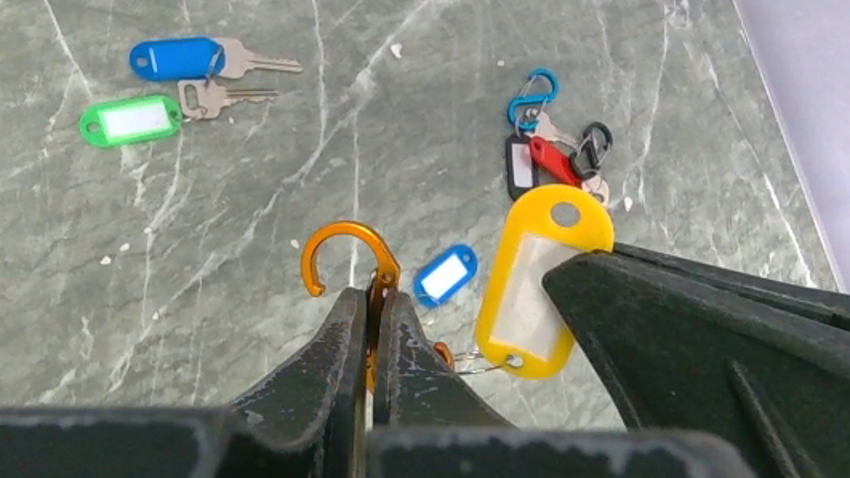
Width of the green-tagged key seen at (132, 120) please.
2.3 cm
Which is closer to the camera if you compare the green-tagged key seen at (132, 120) and the small blue tag seen at (445, 275)?
the green-tagged key
What's the camera's distance to the blue-tagged key seen at (181, 56)?
32.9 cm
The green-tagged key seen at (132, 120) — how long is it?
4.9 cm
